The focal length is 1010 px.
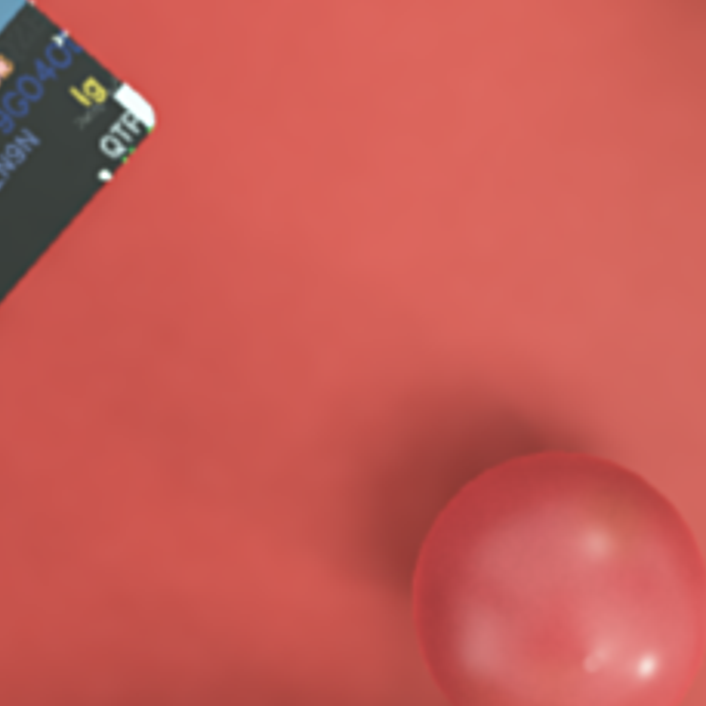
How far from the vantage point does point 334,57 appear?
6.12 inches

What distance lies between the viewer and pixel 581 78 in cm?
15.5

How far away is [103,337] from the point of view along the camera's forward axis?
0.162 meters

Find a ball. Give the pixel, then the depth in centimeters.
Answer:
(562, 605), 12.3 centimeters

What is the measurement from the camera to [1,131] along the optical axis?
0.516 feet

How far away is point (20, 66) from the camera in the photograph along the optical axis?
0.156 meters
